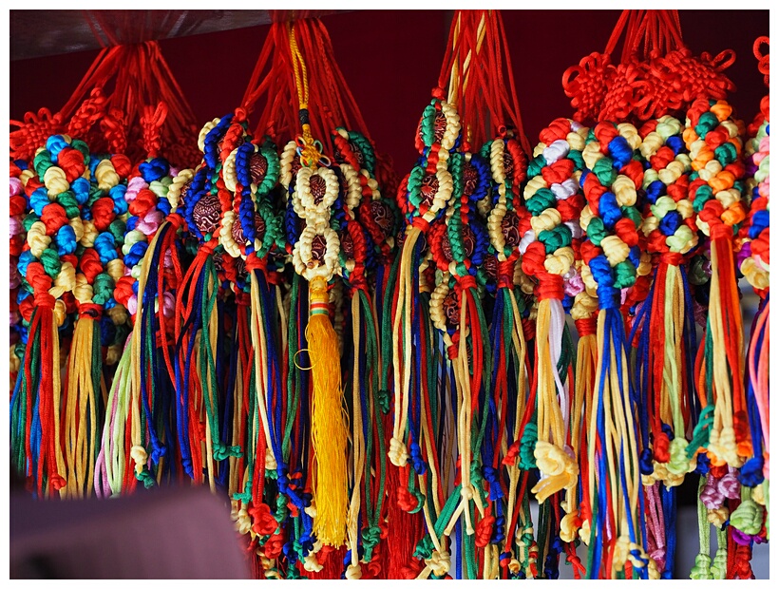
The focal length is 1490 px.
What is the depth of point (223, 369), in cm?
141.4
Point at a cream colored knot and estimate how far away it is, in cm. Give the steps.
Position in the image: (553, 470)
Edges: (552, 444), (553, 494)
Size in the image = √((553 - 552)² + (494 - 444)²) = 50 px
Physical size ≈ 4.4 cm
Distance from the camera = focal length × physical size / size in the image = 1490 × 4.4 / 50 = 131.1 cm
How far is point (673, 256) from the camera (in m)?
1.305
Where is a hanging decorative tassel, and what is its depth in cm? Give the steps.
Position in the image: (320, 324)
Edges: (294, 28), (335, 544)
Size in the image = √((335 - 294)² + (544 - 28)²) = 518 px
Physical size ≈ 47.2 cm
Distance from the camera = focal length × physical size / size in the image = 1490 × 47.2 / 518 = 135.8 cm
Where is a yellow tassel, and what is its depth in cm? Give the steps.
Position in the image: (327, 422)
Edges: (319, 277), (336, 547)
Size in the image = √((336 - 319)² + (547 - 277)²) = 271 px
Physical size ≈ 24.5 cm
Distance from the camera = focal length × physical size / size in the image = 1490 × 24.5 / 271 = 134.7 cm
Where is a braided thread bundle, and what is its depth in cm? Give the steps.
Position in the image: (612, 358)
Edges: (608, 123), (612, 575)
Size in the image = √((612 - 608)² + (575 - 123)²) = 452 px
Physical size ≈ 39.4 cm
Distance from the camera = focal length × physical size / size in the image = 1490 × 39.4 / 452 = 129.9 cm
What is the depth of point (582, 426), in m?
1.324
